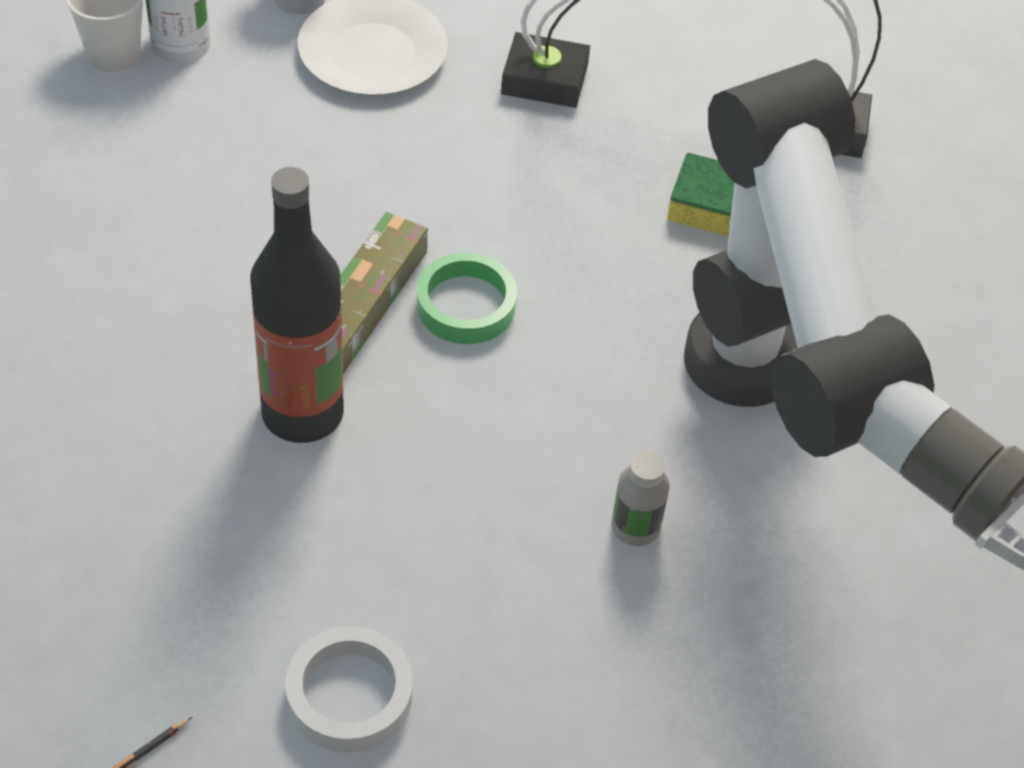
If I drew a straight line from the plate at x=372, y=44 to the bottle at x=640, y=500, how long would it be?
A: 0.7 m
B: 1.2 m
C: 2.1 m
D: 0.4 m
A
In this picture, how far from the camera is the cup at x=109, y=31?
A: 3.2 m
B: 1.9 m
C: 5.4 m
B
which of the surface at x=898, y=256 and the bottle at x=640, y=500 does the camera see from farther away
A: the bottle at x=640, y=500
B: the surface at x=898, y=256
B
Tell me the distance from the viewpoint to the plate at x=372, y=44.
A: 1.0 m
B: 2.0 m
B
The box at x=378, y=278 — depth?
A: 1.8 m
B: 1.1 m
A
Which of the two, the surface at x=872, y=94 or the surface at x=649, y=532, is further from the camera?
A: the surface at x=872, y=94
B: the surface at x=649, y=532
A
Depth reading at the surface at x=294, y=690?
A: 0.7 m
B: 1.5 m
B
